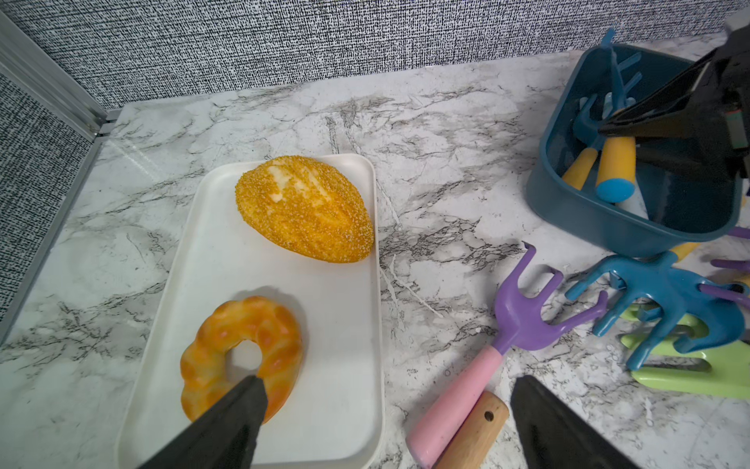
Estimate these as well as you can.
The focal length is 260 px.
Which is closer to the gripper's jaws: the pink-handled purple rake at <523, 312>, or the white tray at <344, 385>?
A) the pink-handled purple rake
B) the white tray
B
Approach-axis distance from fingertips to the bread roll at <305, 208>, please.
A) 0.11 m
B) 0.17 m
B
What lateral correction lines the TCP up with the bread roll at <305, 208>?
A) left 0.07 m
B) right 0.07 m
A
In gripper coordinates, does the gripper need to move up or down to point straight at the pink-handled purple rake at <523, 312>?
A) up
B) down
B
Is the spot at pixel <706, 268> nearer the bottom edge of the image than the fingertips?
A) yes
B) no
B
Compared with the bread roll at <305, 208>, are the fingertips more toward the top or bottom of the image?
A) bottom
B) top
A
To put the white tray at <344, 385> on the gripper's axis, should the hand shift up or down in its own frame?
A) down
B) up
A
